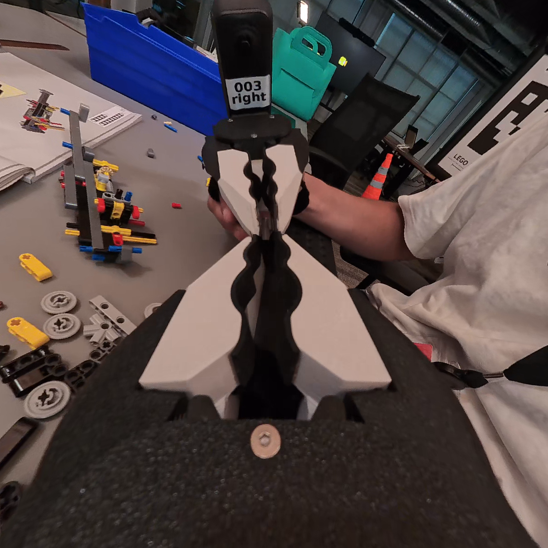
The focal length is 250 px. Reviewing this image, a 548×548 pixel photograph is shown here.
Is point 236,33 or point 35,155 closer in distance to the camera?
point 236,33

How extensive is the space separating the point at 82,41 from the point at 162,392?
2.874 ft

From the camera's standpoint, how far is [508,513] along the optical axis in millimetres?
46

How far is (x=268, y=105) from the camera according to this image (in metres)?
0.238

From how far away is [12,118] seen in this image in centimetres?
27.0

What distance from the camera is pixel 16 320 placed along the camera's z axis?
15.0 centimetres

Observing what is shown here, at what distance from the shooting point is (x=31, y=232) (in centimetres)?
19.8

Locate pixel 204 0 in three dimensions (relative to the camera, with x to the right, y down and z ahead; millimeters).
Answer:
(-1390, -5458, 4799)

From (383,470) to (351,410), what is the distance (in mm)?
15

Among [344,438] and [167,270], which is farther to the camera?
[167,270]

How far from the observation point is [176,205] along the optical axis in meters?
0.303

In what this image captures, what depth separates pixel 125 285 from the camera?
0.206 metres

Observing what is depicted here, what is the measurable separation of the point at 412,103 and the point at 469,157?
1.920ft

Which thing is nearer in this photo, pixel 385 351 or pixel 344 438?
pixel 344 438

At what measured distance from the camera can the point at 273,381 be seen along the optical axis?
19.0cm

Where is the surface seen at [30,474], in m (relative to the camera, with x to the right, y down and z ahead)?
(-0.116, 0.095, 0.119)

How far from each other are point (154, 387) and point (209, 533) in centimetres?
3.3

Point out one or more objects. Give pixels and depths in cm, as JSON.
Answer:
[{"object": "instruction booklet", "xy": [20, 137], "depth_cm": 25.6}, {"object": "grey table", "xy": [178, 259], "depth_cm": 25.2}, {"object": "partly built model", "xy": [100, 201], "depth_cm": 21.3}, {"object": "blue bin", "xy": [152, 66], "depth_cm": 43.0}, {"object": "white T-shirt", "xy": [487, 259], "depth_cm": 28.4}]
